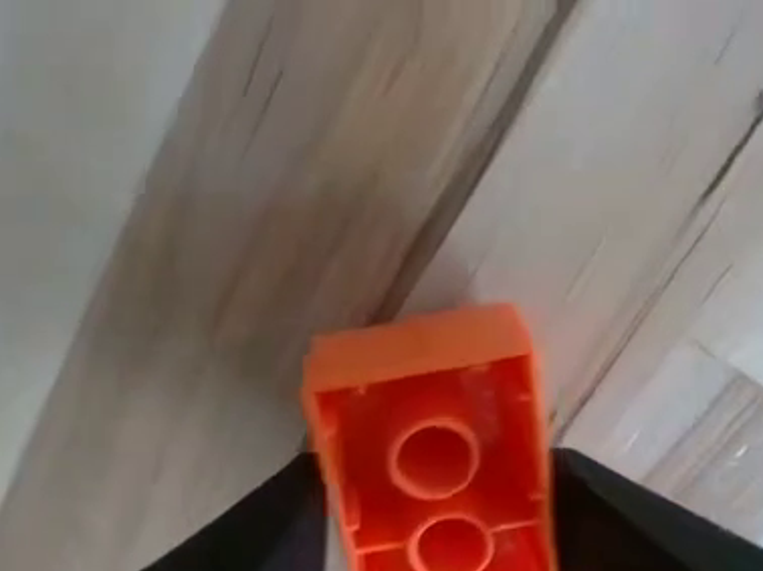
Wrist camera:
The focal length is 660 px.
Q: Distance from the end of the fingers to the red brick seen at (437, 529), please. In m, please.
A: 0.011
